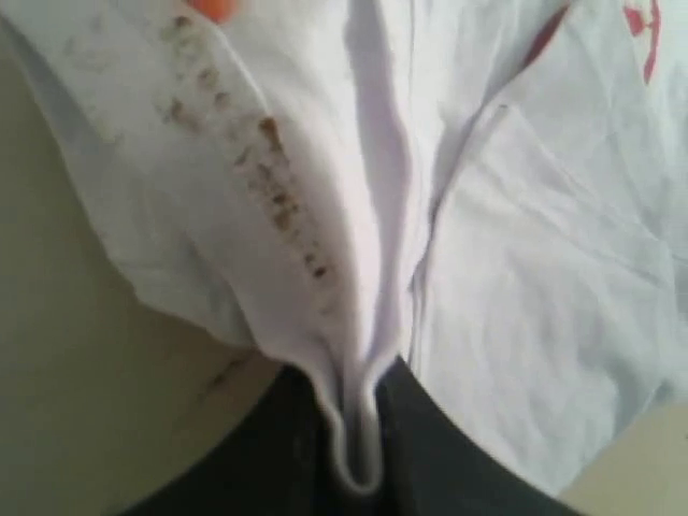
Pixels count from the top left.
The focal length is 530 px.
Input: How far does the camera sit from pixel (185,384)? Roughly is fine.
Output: 0.16 meters
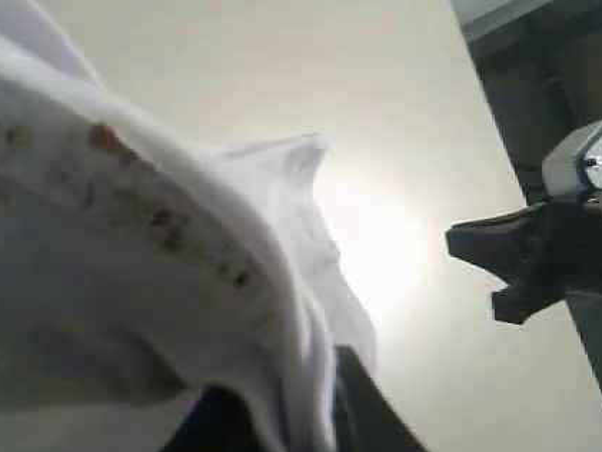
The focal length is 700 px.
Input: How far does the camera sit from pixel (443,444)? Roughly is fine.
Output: 0.59 meters
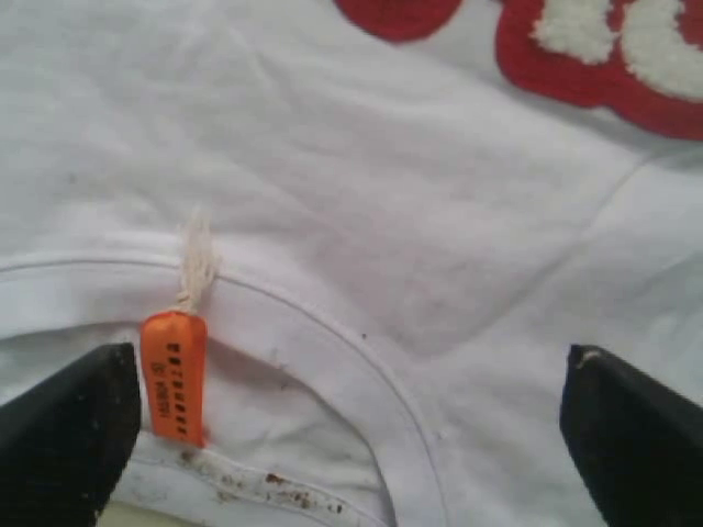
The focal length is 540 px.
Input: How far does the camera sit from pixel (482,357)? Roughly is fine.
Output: 0.17 meters
